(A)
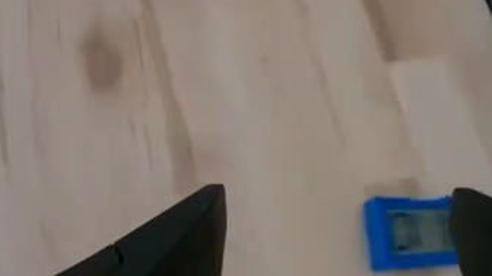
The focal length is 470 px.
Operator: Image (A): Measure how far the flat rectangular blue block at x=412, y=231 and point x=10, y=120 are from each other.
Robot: It's about 0.195 meters.
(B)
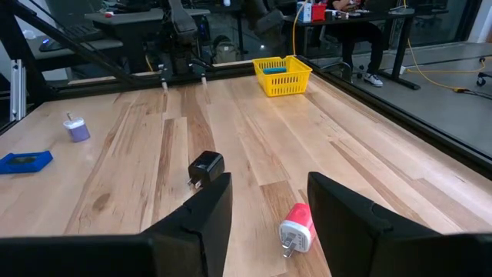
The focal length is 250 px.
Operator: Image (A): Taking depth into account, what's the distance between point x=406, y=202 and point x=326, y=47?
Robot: Around 0.101 meters.
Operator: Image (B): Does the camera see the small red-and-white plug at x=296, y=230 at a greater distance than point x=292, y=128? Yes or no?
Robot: No.
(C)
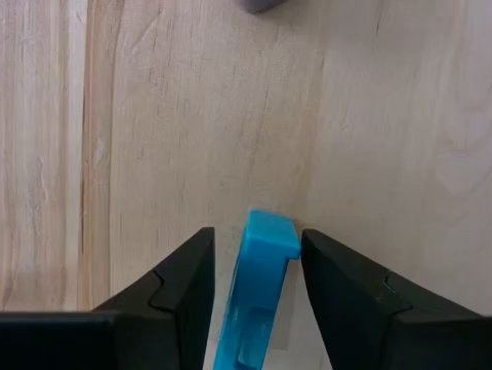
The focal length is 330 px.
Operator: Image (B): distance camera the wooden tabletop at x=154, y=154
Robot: 0.411 meters or so.
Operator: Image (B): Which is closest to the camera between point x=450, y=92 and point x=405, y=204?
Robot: It looks like point x=405, y=204 is nearer.
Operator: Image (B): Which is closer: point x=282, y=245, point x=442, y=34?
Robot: It's point x=282, y=245.
